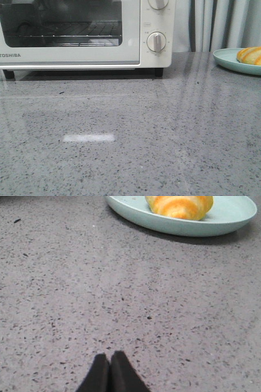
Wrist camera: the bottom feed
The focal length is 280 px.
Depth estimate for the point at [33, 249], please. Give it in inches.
Approximately 10.2 in

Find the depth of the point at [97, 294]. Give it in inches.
Approximately 8.6 in

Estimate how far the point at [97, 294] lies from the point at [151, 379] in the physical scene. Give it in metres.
Approximately 0.082 m

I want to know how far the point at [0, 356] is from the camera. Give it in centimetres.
Approximately 15.9 cm

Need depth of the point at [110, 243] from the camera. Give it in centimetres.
Approximately 29.2 cm

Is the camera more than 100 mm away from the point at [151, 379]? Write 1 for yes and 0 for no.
1

